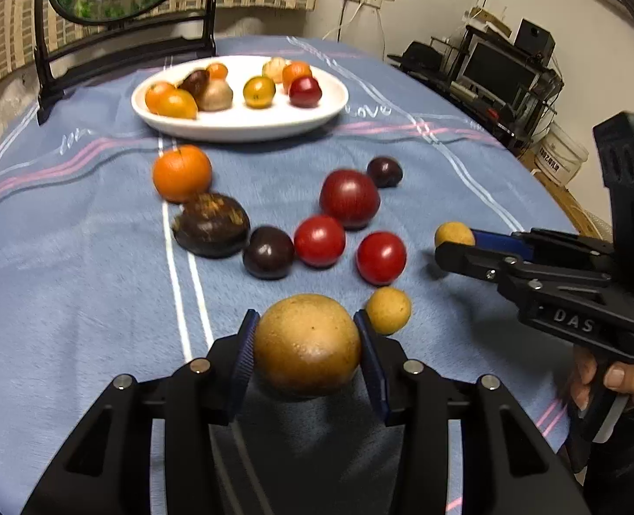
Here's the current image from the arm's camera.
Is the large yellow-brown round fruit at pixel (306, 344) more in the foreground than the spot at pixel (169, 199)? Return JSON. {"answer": true}
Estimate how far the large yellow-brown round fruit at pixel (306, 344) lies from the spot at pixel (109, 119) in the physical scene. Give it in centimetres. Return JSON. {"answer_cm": 34.2}
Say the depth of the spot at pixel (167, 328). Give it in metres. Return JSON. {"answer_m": 0.123}
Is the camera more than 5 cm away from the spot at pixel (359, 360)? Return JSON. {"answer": true}
